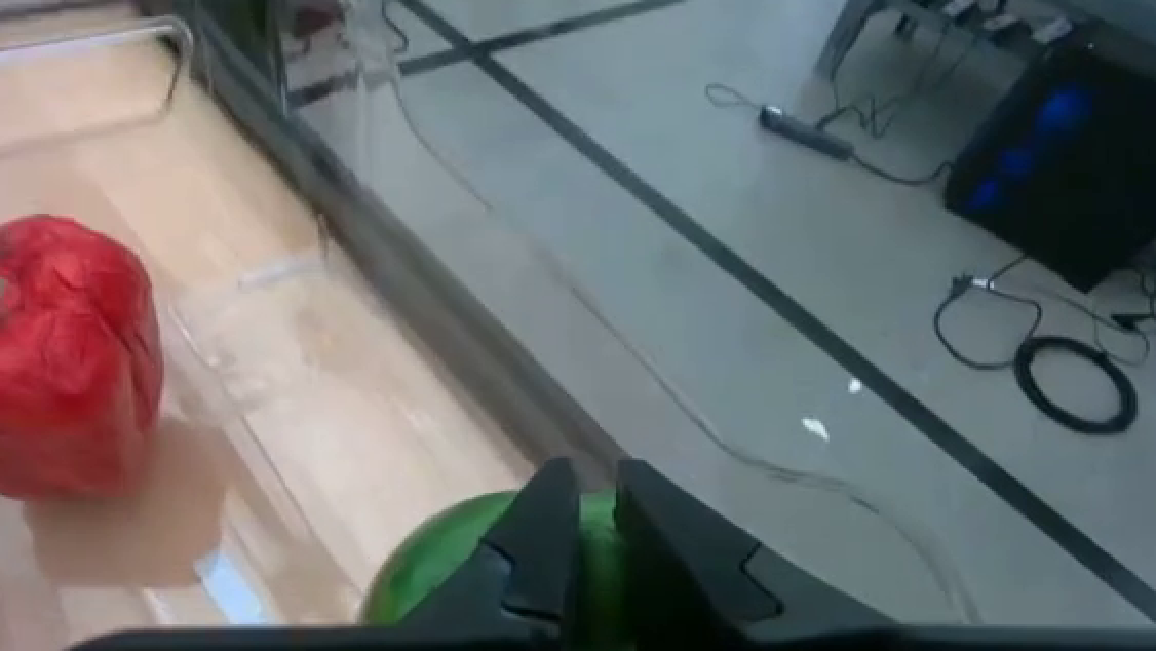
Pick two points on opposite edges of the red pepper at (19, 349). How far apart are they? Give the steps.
True size ≈ 7.3 cm
Opposite edges: (19, 220), (19, 495)
Apparent size = 495 − 220 = 275 px
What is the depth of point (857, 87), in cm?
230.9
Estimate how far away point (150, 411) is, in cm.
19.1
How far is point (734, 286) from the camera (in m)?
1.604
